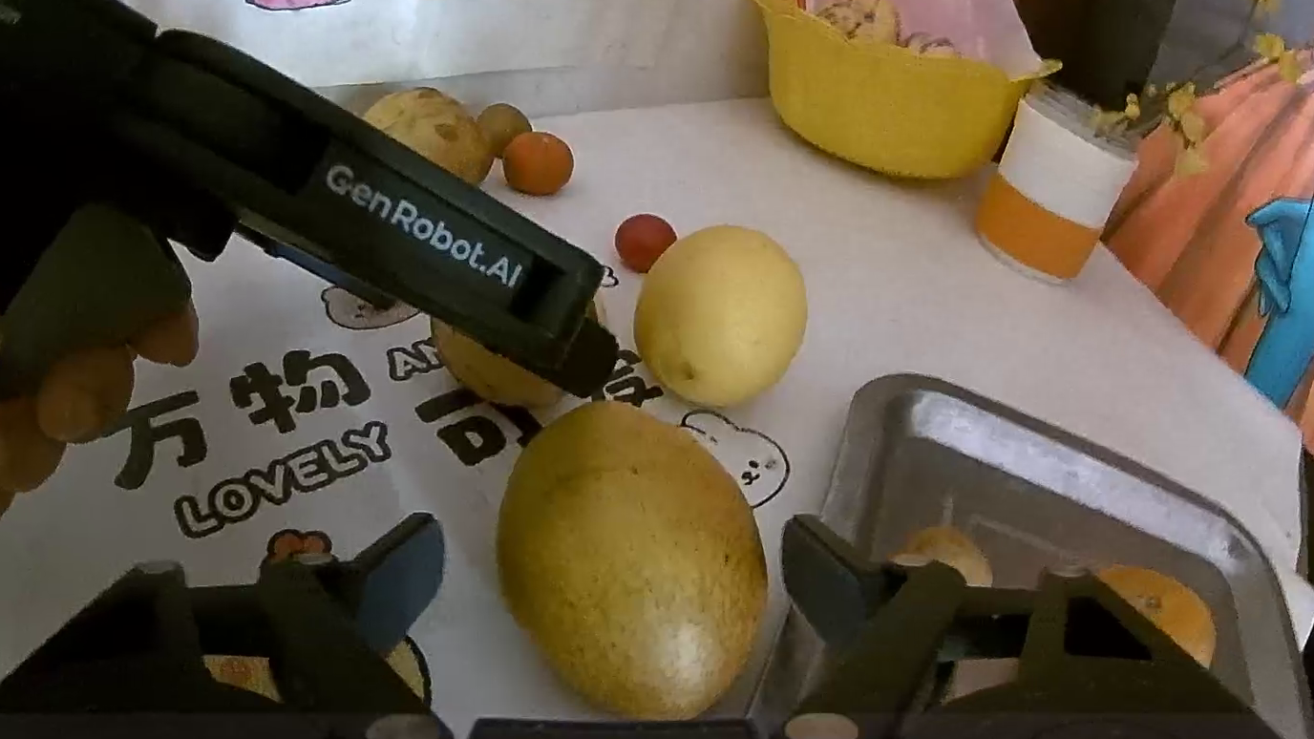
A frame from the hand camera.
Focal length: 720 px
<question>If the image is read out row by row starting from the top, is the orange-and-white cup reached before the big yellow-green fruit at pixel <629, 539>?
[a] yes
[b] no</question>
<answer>a</answer>
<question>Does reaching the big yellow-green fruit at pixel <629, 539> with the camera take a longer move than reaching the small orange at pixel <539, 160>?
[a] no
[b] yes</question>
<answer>a</answer>
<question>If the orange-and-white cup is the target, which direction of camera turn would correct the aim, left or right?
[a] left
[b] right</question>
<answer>b</answer>
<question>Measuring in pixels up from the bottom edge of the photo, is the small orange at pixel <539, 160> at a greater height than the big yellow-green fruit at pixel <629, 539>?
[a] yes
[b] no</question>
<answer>a</answer>
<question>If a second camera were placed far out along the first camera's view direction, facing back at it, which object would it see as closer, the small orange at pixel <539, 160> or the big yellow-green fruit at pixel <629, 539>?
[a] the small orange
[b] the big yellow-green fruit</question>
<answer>a</answer>
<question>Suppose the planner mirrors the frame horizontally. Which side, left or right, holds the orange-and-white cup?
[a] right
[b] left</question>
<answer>b</answer>
